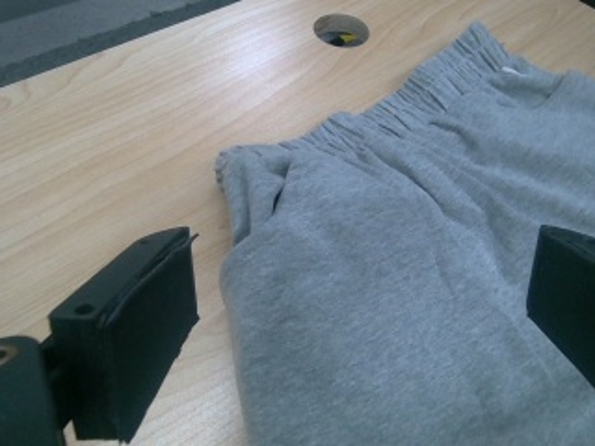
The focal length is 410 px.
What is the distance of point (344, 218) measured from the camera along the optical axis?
198mm

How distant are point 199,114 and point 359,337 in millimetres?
194

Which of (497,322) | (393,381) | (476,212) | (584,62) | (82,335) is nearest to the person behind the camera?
(82,335)

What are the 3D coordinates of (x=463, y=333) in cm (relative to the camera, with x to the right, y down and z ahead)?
(8.3, 5.5, 19.7)

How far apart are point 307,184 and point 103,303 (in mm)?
144

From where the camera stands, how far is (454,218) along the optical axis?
0.771 feet

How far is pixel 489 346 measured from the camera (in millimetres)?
195

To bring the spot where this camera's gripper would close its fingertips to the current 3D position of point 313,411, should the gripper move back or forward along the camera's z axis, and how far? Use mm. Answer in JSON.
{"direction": "forward", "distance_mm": 50}

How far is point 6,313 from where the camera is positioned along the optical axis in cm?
20.9

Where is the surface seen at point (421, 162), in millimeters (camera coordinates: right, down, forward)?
(74, -36, 237)

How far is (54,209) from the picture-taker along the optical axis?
24.2 centimetres

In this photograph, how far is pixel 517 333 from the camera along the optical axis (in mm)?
201

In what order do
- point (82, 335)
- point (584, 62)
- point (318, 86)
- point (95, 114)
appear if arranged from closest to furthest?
point (82, 335) → point (95, 114) → point (318, 86) → point (584, 62)

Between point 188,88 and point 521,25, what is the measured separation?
318 mm

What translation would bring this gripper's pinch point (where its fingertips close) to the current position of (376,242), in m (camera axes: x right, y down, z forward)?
(0.024, 0.002, 0.088)

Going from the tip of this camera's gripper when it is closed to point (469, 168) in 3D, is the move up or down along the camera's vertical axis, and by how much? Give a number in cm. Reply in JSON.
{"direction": "up", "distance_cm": 4.2}

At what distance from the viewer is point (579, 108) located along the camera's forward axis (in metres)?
0.295

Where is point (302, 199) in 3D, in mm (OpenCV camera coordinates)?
(3, -11, 199)

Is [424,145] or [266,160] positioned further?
[424,145]

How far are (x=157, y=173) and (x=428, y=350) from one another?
0.624ft

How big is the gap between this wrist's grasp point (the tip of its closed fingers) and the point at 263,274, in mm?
66

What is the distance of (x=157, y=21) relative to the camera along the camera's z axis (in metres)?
1.308

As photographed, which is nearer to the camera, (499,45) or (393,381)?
(393,381)

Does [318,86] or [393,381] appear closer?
[393,381]

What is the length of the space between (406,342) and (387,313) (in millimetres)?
16

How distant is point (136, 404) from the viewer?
73 mm

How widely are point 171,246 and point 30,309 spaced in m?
0.168
